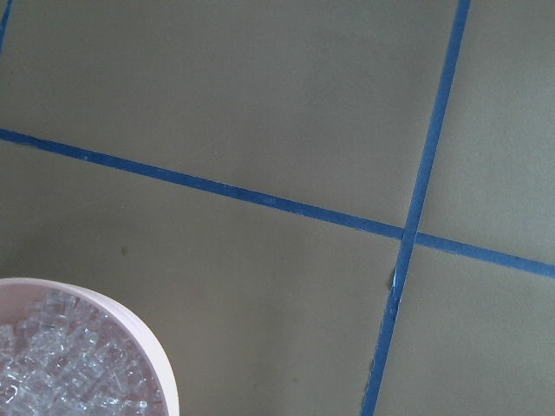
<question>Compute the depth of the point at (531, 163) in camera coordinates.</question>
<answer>The distance from the camera to the point at (531, 163) is 13.3 inches.</answer>
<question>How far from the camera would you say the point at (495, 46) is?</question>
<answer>The point at (495, 46) lies at roughly 13.7 inches from the camera.</answer>
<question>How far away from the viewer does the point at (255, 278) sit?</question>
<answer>The point at (255, 278) is at a depth of 13.5 inches.</answer>
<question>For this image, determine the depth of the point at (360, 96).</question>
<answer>Measured from the camera, the point at (360, 96) is 13.8 inches away.</answer>
